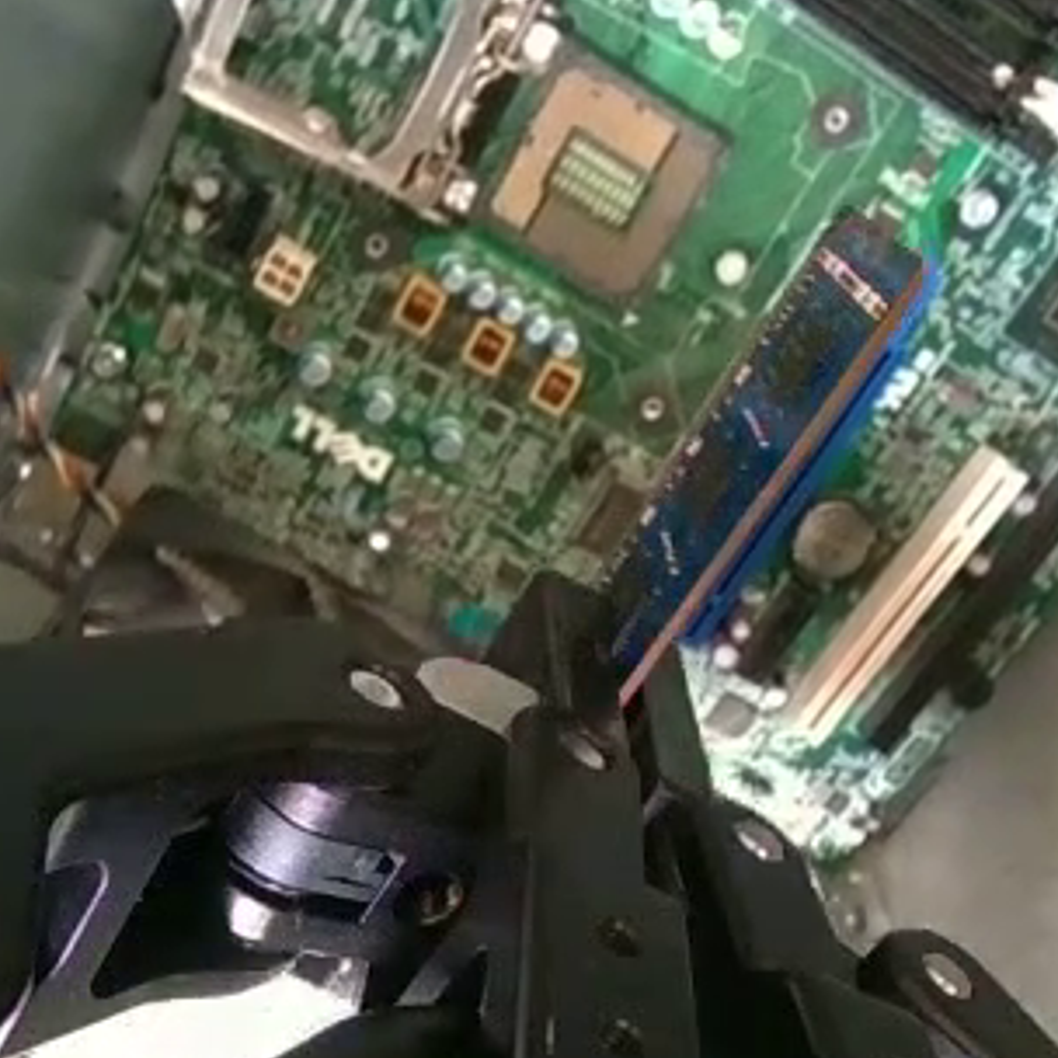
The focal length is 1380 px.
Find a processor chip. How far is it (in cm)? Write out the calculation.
Position in the image: (607, 172)
Endpoints: (551, 258), (650, 95)
Size in the image = √((650 - 551)² + (258 - 95)²) = 191 px
Physical size ≈ 4.0 cm
Distance from the camera = focal length · physical size / size in the image = 1380 · 4.0 / 191 = 28.9 cm
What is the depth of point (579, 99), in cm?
29.8
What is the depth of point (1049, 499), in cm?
34.0
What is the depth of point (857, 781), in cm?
38.5
